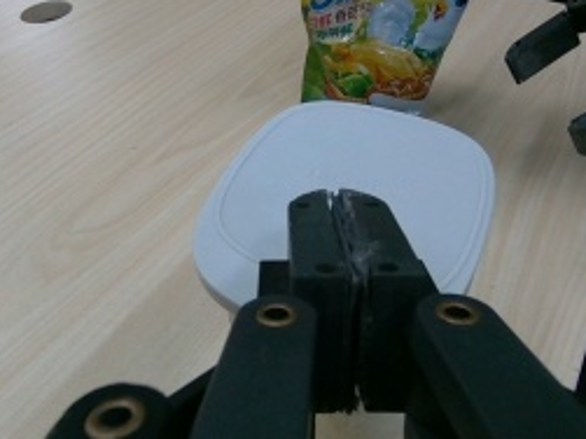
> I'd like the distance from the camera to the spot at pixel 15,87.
393 mm.
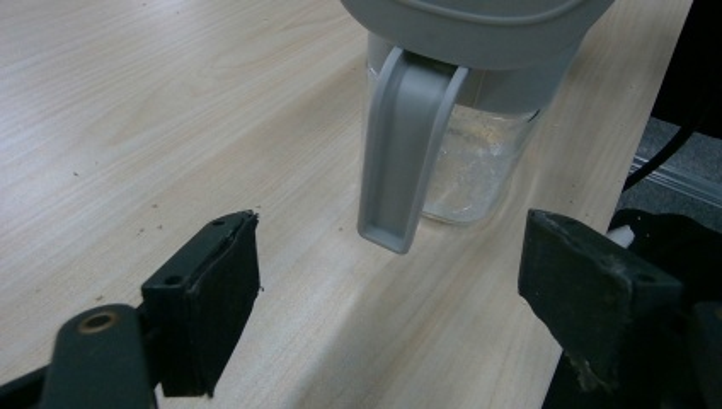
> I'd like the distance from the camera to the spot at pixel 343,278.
163 mm.
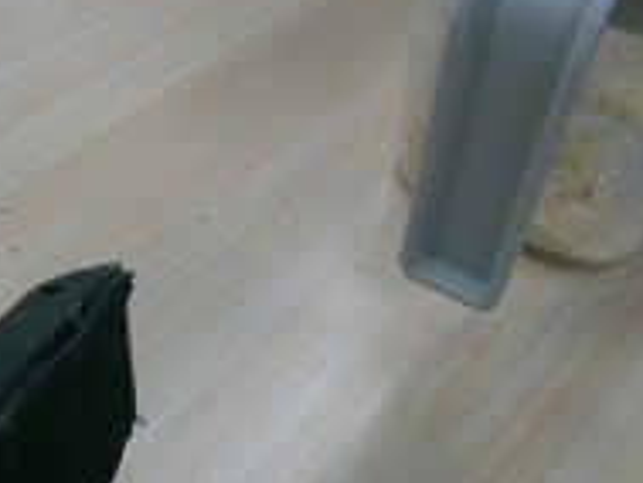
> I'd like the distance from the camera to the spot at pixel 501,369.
168 mm.
